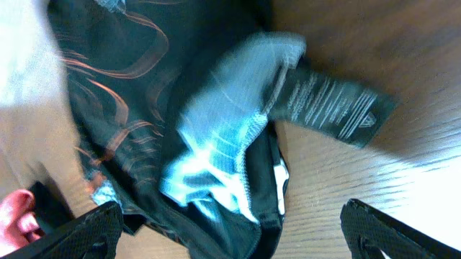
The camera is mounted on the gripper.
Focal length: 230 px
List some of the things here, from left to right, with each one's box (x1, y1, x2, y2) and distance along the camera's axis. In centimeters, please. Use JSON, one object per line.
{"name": "light blue cloth", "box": [160, 32, 306, 223], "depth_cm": 12.1}
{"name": "black clothing tag", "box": [269, 65, 395, 147], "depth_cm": 11.0}

